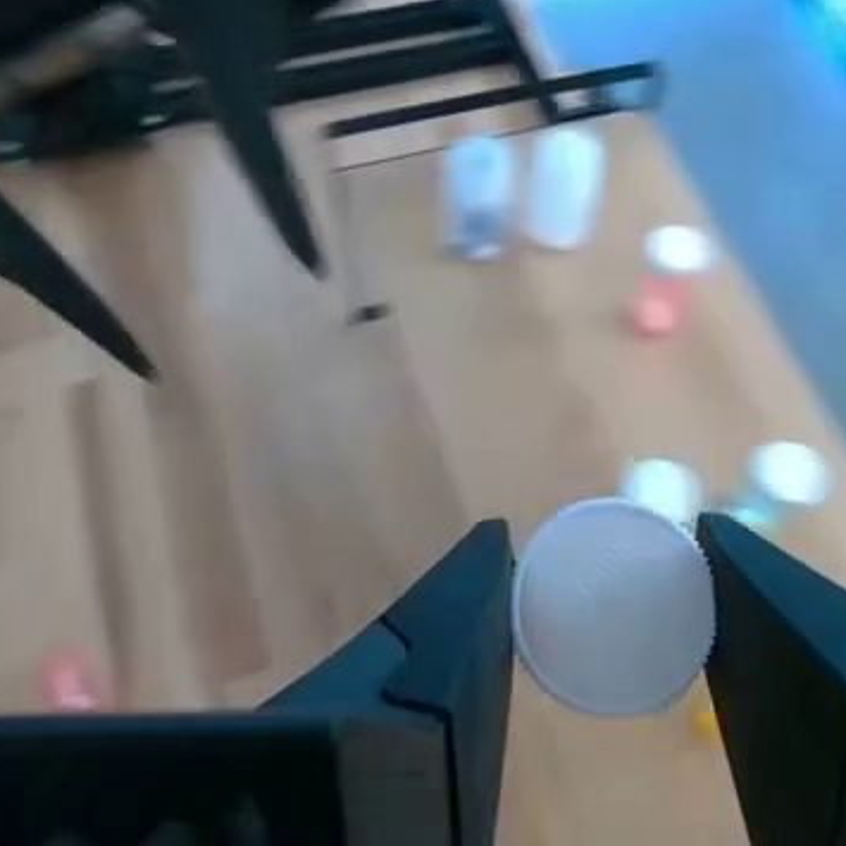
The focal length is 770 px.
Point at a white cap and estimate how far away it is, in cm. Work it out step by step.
Location: (611, 575)
Endpoints: (613, 499), (613, 713)
Size in pixels = 713 - 499 = 214 px
Real size ≈ 2.5 cm
Distance from the camera = focal length · real size / size in pixels = 770 · 2.5 / 214 = 9.0 cm
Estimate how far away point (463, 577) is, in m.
0.084
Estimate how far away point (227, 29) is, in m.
0.202
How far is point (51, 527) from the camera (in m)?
0.479
